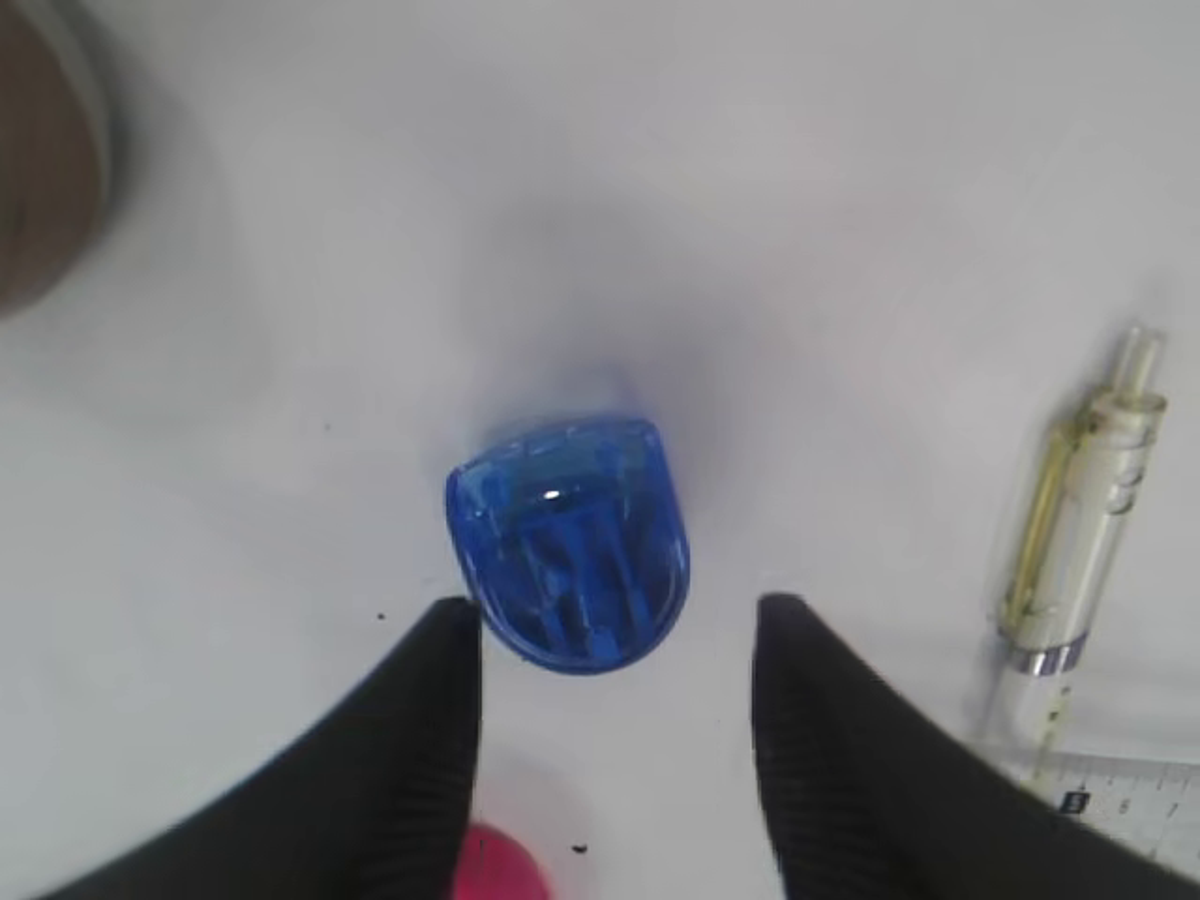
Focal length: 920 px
the blue pencil sharpener at (567, 540) aperture needed: 4 centimeters
camera-to-blue pencil sharpener at (567, 540) distance: 15 centimeters
